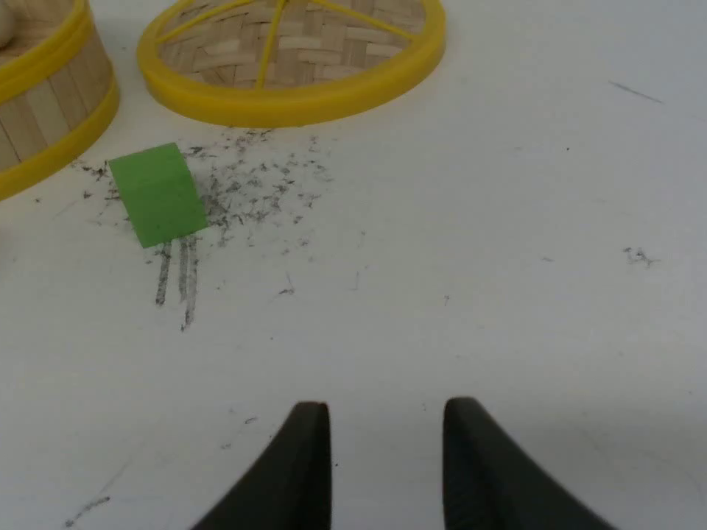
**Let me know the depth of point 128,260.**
0.341 m

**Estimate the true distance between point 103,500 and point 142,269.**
0.126 m

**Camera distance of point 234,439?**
0.256 m

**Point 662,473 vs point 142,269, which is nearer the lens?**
point 662,473

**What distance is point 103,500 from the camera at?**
0.242 m

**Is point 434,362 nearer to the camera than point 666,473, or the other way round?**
point 666,473

